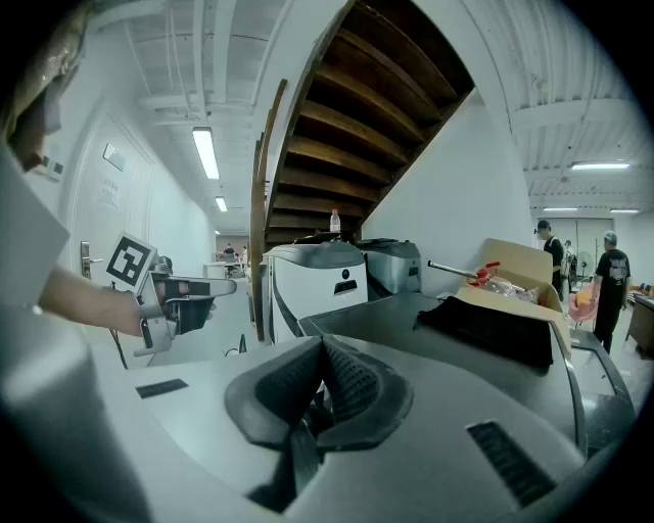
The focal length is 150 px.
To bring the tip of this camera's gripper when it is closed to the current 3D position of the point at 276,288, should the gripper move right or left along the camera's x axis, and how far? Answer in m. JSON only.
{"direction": "left", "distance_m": 0.271}

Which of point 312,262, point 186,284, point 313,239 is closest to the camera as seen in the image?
point 186,284

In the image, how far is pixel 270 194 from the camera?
1250 millimetres

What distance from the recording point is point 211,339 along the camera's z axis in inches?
61.66

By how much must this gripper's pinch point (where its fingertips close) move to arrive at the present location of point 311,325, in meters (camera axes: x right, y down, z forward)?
(-0.034, 0.120, 0.280)

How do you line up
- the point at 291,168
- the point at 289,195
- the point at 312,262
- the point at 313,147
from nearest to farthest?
1. the point at 312,262
2. the point at 313,147
3. the point at 291,168
4. the point at 289,195

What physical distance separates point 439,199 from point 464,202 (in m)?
0.222

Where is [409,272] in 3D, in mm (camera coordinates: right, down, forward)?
(641, 97, 1115)

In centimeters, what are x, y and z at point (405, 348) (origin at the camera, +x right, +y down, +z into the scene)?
(15.9, 18.1, 26.8)

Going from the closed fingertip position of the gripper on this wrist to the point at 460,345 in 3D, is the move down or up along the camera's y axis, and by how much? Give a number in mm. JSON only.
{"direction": "down", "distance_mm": 127}

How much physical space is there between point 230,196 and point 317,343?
4.453 m

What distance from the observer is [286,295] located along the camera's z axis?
74.8 centimetres

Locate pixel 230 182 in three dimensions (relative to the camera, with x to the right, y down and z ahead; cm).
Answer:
(-204.4, -164.6, 277.3)

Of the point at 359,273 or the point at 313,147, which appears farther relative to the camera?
the point at 313,147

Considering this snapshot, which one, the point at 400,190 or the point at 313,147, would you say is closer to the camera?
the point at 313,147

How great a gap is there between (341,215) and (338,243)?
1122mm

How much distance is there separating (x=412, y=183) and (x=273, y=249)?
1454mm

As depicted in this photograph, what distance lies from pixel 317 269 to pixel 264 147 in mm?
1368

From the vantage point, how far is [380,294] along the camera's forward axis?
1.141m

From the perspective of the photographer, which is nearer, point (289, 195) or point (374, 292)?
point (374, 292)

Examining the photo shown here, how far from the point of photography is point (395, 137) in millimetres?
1125

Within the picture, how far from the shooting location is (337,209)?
1722 millimetres

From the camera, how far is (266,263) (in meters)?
0.957

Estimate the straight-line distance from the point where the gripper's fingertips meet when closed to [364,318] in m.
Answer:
0.361

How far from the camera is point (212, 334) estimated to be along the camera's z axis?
5.494 ft

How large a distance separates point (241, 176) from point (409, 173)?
9.601 feet

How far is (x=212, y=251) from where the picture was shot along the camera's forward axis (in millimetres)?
3779
